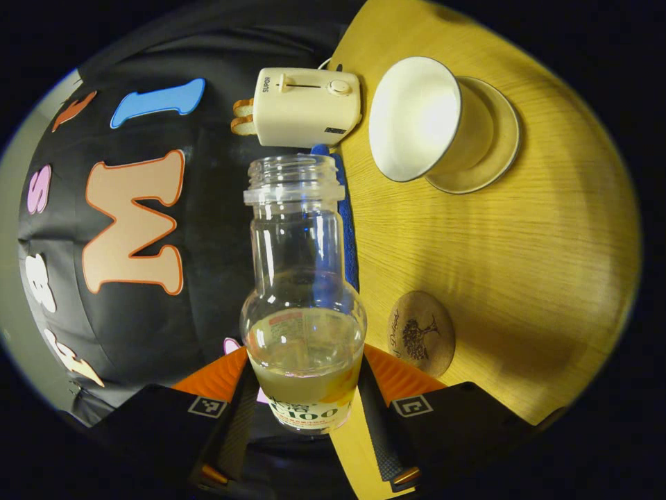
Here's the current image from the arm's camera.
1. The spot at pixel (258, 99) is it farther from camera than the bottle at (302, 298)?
Yes.
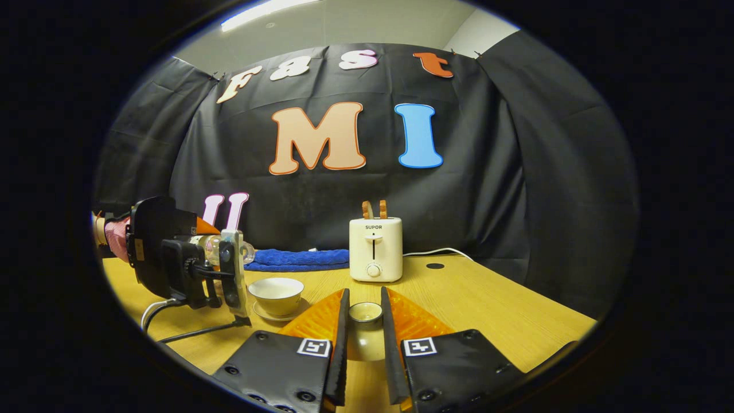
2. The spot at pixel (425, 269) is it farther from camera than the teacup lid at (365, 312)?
Yes.
